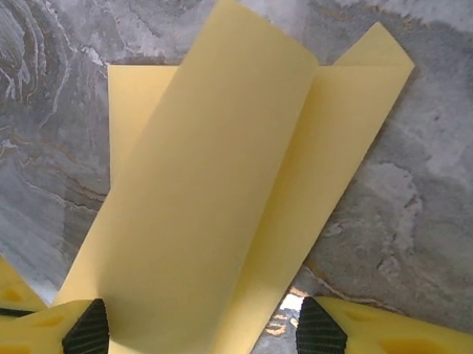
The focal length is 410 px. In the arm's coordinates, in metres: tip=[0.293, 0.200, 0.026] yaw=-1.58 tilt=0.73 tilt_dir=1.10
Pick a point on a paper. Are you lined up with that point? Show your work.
Paper: at (163, 252)
Spot straight below the gripper: (214, 310)
Gap right in the image ≈ -0.010 m
Gap up in the image ≈ 0.014 m
Image right, in the arm's axes = (cos(yaw), sin(yaw)) = (cos(-1.58), sin(-1.58)) = (-0.009, -1.000)
Image up, in the arm's axes = (-sin(yaw), cos(yaw)) = (1.000, -0.009)
Move = gap right * image right + gap up * image up = -0.010 * (-0.009, -1.000) + 0.014 * (1.000, -0.009) = (0.014, 0.010) m
New position = tip + move = (0.293, 0.200) + (0.014, 0.010) = (0.307, 0.210) m
Distance to move = sqrt(0.014^2 + 0.010^2) = 0.017 m
Lined up (within 0.02 m)? 0.017 < 0.02, so yes
